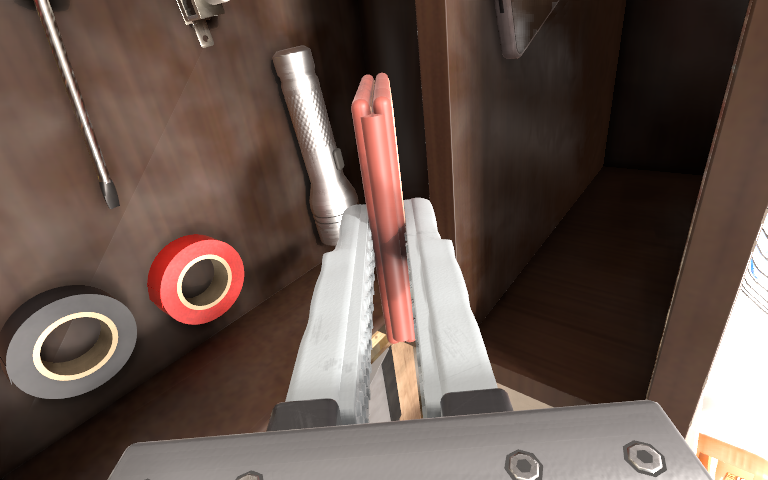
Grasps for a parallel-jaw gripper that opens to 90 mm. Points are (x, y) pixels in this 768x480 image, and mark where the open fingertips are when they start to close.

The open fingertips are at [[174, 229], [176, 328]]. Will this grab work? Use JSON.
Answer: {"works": false, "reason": "blocked"}

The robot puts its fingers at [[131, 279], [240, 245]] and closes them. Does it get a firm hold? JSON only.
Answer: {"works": true}

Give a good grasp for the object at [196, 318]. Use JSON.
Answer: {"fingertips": [[127, 283], [247, 259]]}

